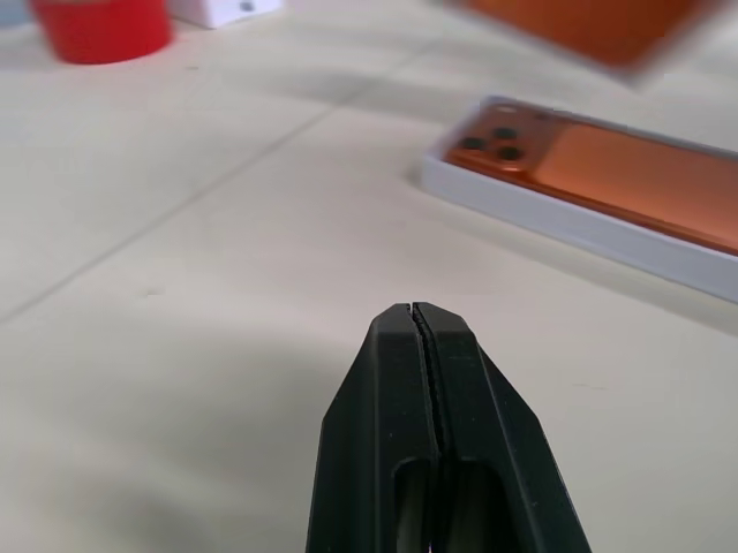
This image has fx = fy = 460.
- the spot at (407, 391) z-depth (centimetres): 6
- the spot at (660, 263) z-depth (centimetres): 20
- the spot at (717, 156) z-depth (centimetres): 22
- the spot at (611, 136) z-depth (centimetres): 23
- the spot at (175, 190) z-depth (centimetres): 26
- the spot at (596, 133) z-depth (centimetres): 24
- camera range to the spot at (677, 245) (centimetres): 19
